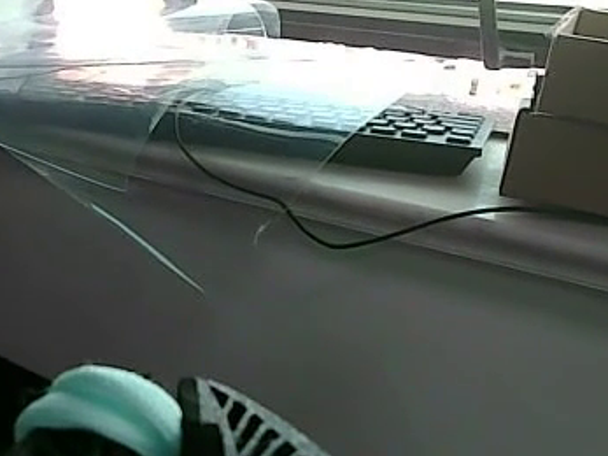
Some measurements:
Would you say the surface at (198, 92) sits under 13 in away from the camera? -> no
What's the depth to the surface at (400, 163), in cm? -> 49.6 cm
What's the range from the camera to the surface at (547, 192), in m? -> 0.451 m
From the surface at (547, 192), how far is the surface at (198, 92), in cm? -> 23.7 cm
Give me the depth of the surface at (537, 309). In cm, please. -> 44.6 cm
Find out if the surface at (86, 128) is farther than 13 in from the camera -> yes
